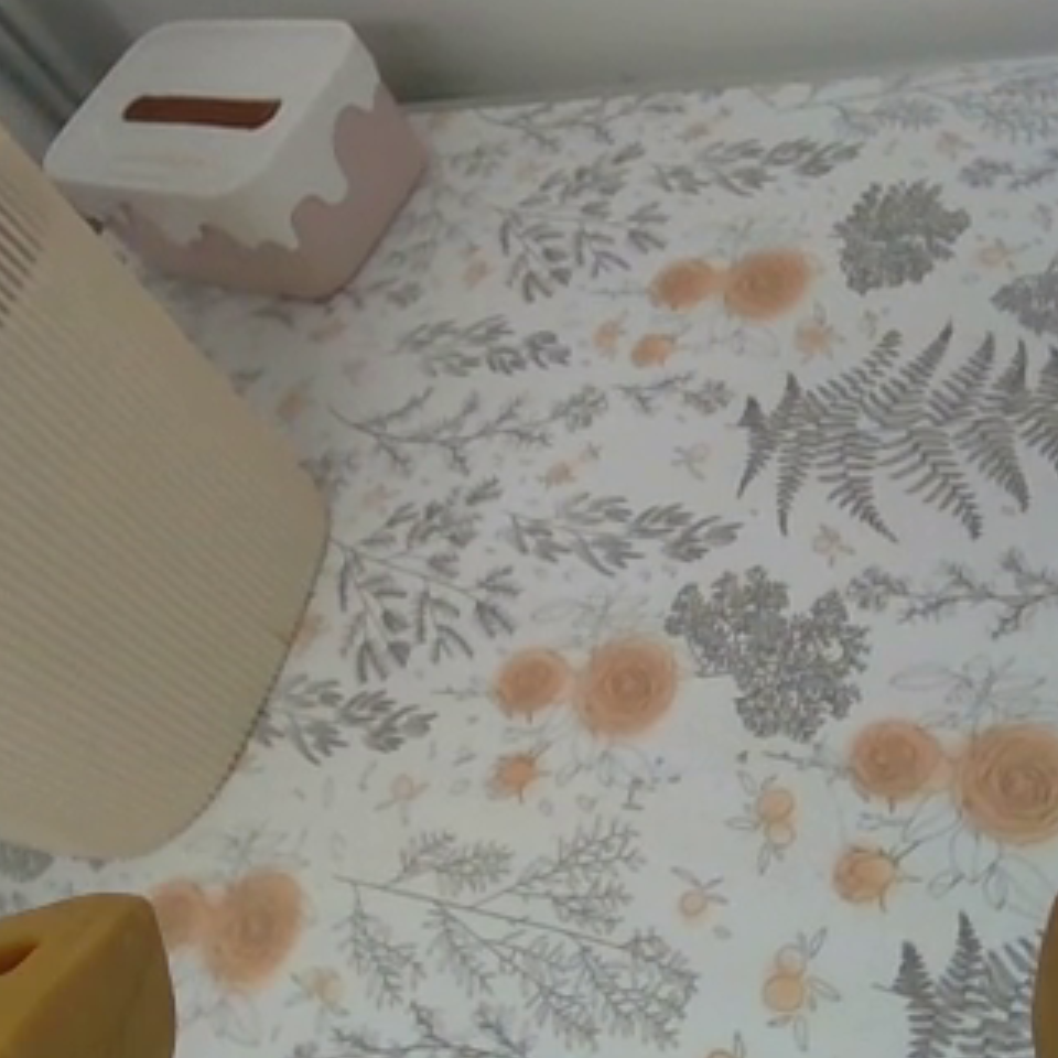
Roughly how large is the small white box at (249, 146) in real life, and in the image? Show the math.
Actual span ≈ 17.2 cm
Endpoints: (160, 266), (341, 25)
Apparent span = sqrt((341 - 160)^2 + (266 - 25)^2) = 301 px
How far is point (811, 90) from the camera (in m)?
0.631
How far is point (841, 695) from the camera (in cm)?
45.3
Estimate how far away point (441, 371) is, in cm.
63.3
